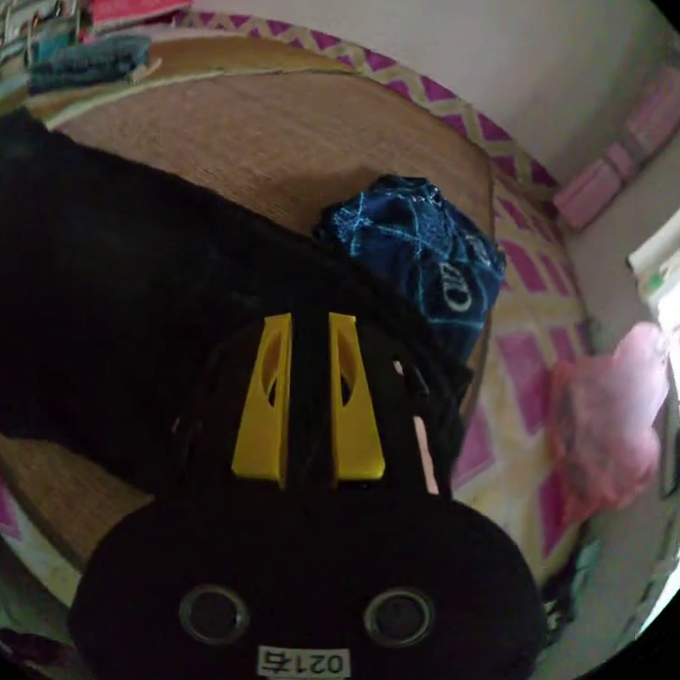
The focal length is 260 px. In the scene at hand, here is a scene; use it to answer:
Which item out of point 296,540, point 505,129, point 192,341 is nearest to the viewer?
point 296,540

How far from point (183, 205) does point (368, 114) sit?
34.07 inches

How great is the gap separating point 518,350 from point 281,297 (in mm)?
485

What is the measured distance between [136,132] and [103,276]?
0.390 metres

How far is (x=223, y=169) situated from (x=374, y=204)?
0.865 ft

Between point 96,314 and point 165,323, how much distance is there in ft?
0.265

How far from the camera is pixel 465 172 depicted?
0.848 meters

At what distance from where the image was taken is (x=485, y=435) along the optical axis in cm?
35.5

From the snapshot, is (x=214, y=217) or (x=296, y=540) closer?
(x=296, y=540)

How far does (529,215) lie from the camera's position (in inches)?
40.24

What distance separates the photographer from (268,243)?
30.4cm

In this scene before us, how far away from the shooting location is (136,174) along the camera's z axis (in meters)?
0.269

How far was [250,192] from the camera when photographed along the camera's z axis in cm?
35.3

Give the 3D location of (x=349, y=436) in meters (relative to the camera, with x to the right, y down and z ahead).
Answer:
(0.003, 0.026, 0.070)

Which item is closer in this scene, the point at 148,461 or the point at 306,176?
the point at 148,461

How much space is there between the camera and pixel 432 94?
46.09 inches

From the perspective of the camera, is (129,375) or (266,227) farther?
(266,227)

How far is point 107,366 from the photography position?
0.599 feet

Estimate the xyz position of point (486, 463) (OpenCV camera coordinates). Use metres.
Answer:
(0.221, 0.187, 0.337)

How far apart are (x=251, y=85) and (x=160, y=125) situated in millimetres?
435

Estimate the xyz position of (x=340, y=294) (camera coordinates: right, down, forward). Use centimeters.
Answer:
(0.1, -5.5, 31.1)

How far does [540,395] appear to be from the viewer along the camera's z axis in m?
0.458

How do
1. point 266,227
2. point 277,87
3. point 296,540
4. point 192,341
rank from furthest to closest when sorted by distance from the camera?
point 277,87, point 266,227, point 192,341, point 296,540
